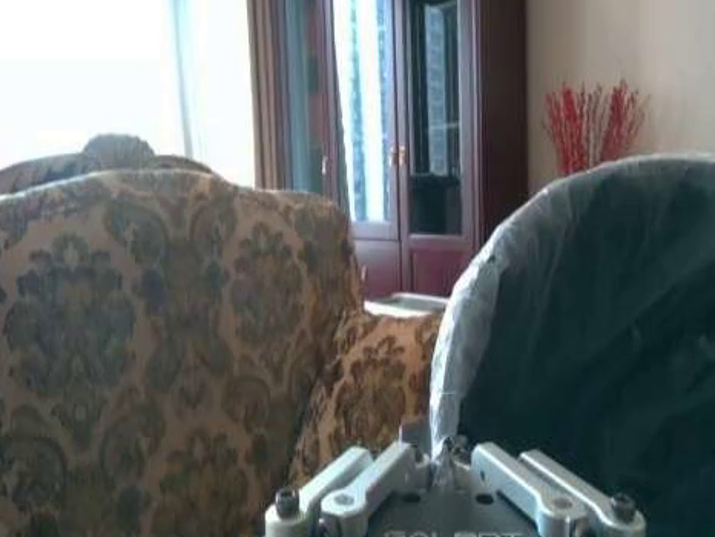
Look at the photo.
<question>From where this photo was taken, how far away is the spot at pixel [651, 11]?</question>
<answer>approximately 1.924 metres</answer>
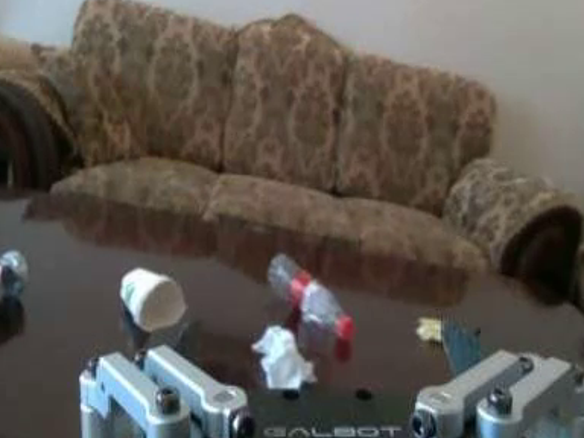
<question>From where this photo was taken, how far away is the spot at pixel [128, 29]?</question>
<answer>approximately 2.286 metres</answer>
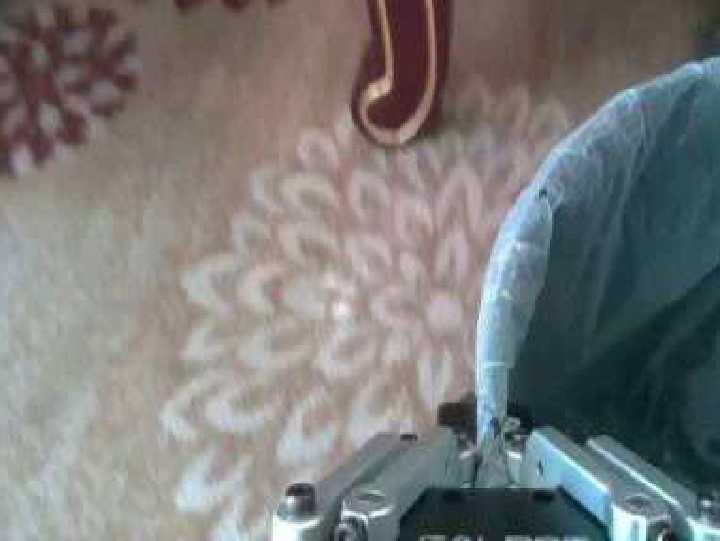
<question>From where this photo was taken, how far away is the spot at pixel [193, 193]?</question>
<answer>approximately 0.653 metres</answer>
